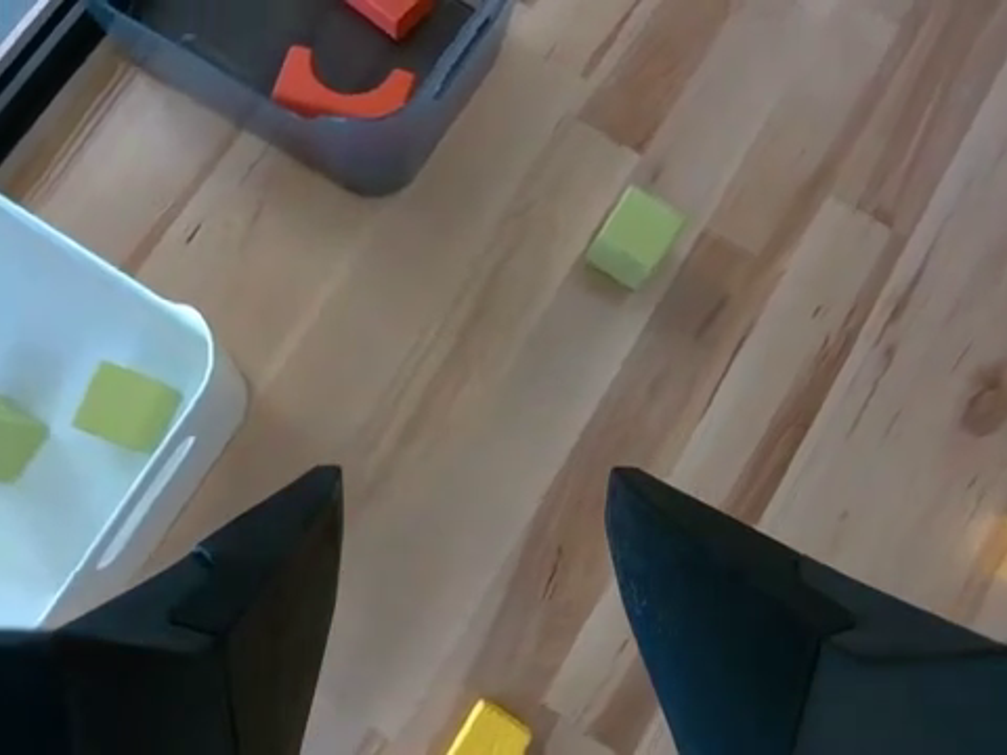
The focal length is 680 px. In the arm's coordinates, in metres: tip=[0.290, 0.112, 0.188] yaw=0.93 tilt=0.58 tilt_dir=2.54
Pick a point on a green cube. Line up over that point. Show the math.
Green cube: at (638, 238)
Spot straight below the gripper: (462, 528)
Offset right in the image ≈ 0.080 m
Offset up in the image ≈ 0.125 m
Image right, in the arm's axes = (cos(yaw), sin(yaw)) = (cos(0.93), sin(0.93)) = (0.598, 0.802)
Image up, in the arm's axes = (-sin(yaw), cos(yaw)) = (-0.802, 0.598)
Move = offset right × image right + offset up × image up = 0.080 × (0.598, 0.802) + 0.125 × (-0.802, 0.598) = (-0.052, 0.139) m
Goal = tip + move = (0.290, 0.112) + (-0.052, 0.139) = (0.238, 0.251) m
Distance to move = √((-0.052)² + 0.139²) = 0.148 m
Lined up to begin with (within 0.02 m)? 0.148 ≥ 0.02, so no
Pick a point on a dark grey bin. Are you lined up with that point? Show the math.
Dark grey bin: at (378, 126)
Spot straight below the gripper: (462, 528)
Offset right in the image ≈ -0.032 m
Offset up in the image ≈ 0.153 m
Image right, in the arm's axes = (cos(yaw), sin(yaw)) = (cos(0.93), sin(0.93)) = (0.598, 0.802)
Image up, in the arm's axes = (-sin(yaw), cos(yaw)) = (-0.802, 0.598)
Move = offset right × image right + offset up × image up = -0.032 × (0.598, 0.802) + 0.153 × (-0.802, 0.598) = (-0.142, 0.066) m
Goal = tip + move = (0.290, 0.112) + (-0.142, 0.066) = (0.148, 0.178) m
Distance to move = √((-0.142)² + 0.066²) = 0.157 m
Lined up (within 0.02 m)? 0.157 ≥ 0.02, so no
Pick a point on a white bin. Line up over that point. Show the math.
White bin: at (1, 273)
Spot straight below the gripper: (462, 528)
Offset right in the image ≈ -0.222 m
Offset up in the image ≈ 0.122 m
Image right, in the arm's axes = (cos(yaw), sin(yaw)) = (cos(0.93), sin(0.93)) = (0.598, 0.802)
Image up, in the arm's axes = (-sin(yaw), cos(yaw)) = (-0.802, 0.598)
Move = offset right × image right + offset up × image up = -0.222 × (0.598, 0.802) + 0.122 × (-0.802, 0.598) = (-0.231, -0.105) m
Goal = tip + move = (0.290, 0.112) + (-0.231, -0.105) = (0.059, 0.007) m
Distance to move = √((-0.231)² + (-0.105)²) = 0.254 m
Lined up to begin with (within 0.02 m)? 0.254 ≥ 0.02, so no
